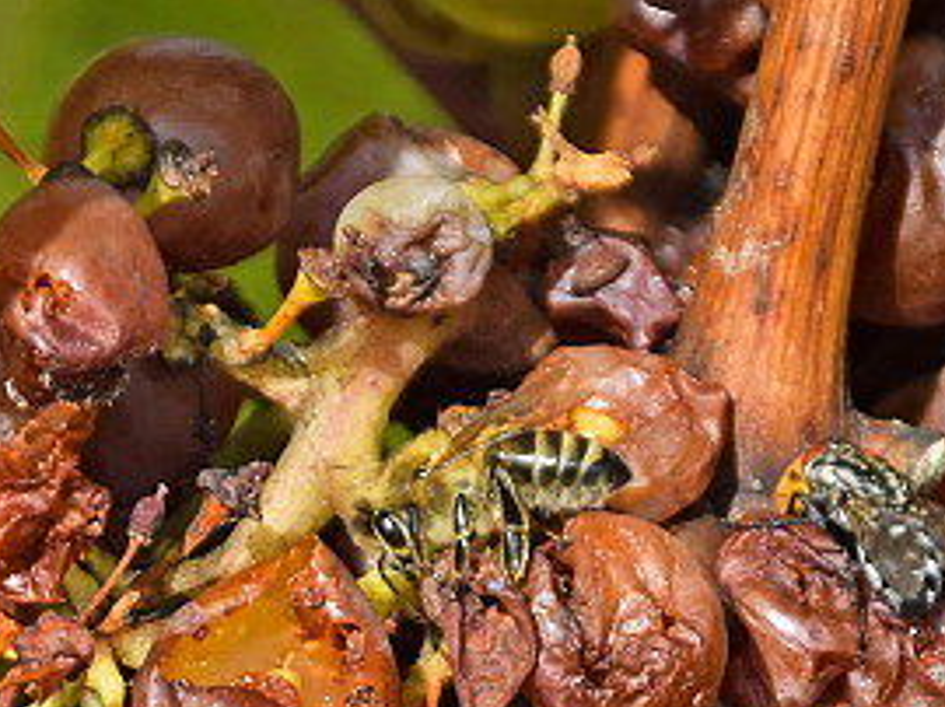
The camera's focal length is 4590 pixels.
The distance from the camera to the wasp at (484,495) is 206 mm.
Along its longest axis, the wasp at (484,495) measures 12 mm.
